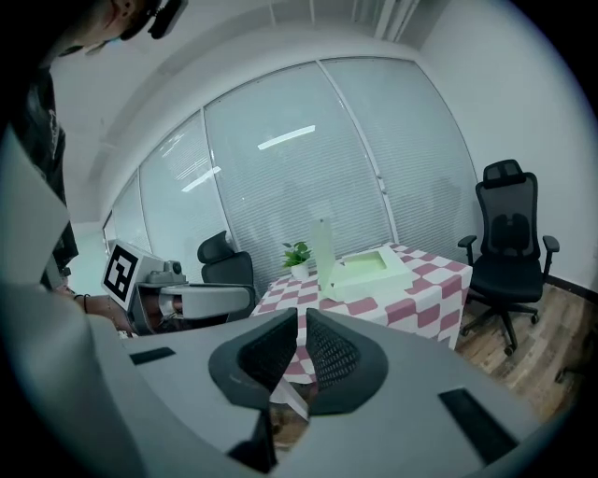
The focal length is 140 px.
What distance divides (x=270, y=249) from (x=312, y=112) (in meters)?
1.047

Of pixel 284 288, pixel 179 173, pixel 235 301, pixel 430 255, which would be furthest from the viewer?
pixel 179 173

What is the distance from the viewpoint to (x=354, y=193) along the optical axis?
0.879 m

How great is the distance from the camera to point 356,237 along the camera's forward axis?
2.988 ft

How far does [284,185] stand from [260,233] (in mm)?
373

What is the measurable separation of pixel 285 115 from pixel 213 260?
1.169m

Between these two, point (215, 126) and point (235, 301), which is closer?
point (235, 301)

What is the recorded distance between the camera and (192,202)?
97.1cm

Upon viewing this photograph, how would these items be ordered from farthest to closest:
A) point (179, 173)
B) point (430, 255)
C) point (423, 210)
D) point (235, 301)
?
point (179, 173), point (423, 210), point (430, 255), point (235, 301)

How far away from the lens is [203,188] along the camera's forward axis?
94.8 cm

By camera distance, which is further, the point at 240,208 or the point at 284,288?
the point at 240,208

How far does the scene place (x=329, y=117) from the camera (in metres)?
0.817

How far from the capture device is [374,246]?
2.889ft

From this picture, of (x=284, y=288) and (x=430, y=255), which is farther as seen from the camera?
(x=284, y=288)

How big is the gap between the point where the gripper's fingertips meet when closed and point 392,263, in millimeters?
458

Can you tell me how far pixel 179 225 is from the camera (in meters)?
1.009

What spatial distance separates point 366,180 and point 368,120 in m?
0.470

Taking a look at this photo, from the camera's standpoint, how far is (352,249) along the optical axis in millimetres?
921

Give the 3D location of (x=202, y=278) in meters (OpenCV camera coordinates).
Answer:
(-0.855, 0.342, 1.044)

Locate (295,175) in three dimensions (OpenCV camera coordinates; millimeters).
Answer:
(-41, -420, 894)

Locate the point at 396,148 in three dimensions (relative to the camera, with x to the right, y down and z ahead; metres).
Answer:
(0.674, -0.642, 0.795)

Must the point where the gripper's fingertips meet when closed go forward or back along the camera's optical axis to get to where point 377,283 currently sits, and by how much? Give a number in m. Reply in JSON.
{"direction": "forward", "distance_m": 0.280}

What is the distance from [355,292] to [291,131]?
1.055 m

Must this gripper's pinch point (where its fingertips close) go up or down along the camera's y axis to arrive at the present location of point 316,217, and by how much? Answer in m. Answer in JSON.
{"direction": "up", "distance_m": 0.191}

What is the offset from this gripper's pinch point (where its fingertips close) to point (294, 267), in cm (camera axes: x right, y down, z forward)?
(-3.1, 9.9, 63.5)

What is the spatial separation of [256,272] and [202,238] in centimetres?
52.8

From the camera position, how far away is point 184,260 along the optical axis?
41.10 inches
